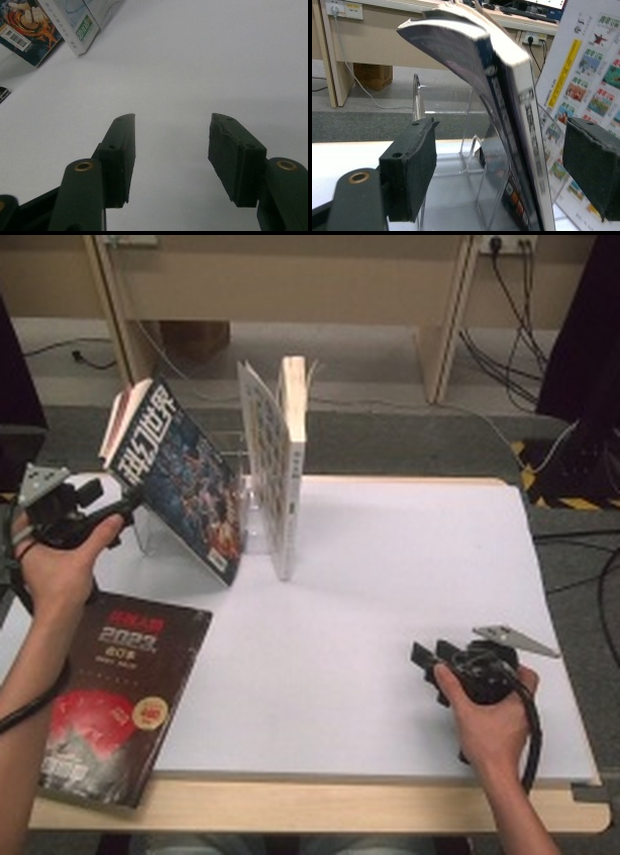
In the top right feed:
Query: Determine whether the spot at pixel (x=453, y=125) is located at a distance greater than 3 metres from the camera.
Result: no
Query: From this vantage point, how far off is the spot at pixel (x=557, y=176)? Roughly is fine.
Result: about 0.3 metres
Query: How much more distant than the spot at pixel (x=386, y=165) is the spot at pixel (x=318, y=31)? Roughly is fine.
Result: about 1.2 metres
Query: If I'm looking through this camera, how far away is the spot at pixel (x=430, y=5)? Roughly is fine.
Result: about 1.3 metres
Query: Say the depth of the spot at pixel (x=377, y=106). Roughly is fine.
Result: about 1.6 metres
